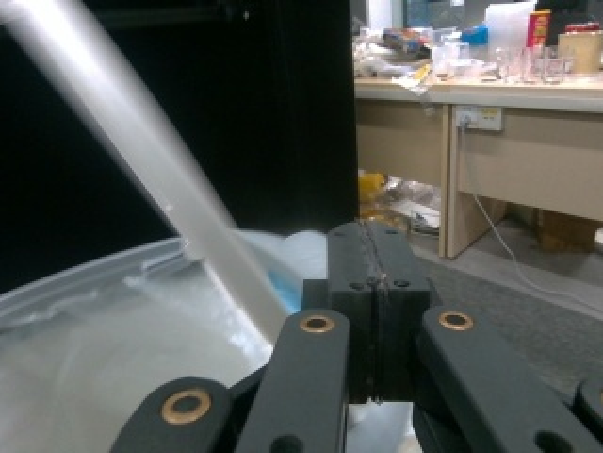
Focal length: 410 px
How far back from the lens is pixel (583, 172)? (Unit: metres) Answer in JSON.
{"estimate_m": 1.26}
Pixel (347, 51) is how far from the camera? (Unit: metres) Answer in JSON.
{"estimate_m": 1.30}
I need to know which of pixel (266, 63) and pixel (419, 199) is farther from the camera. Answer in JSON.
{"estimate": "pixel (419, 199)"}
